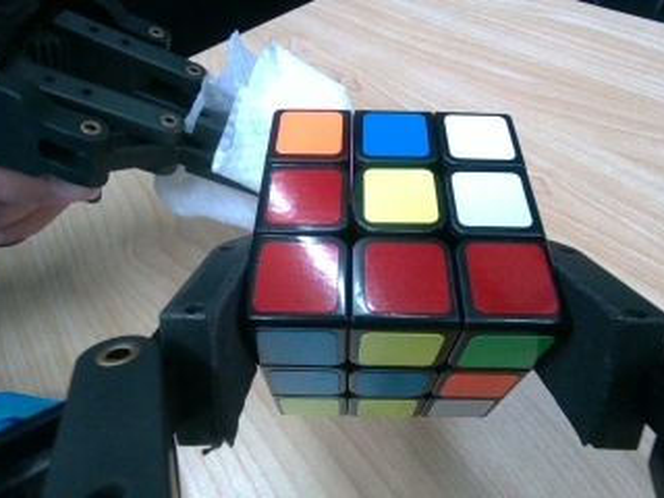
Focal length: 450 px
Prompt: What does the small multicoloured cube measure across, in cm? Digits only.
Response: 4.9

Prompt: Depth estimate for the small multicoloured cube, please. [cm] Digits only.
Response: 6.8

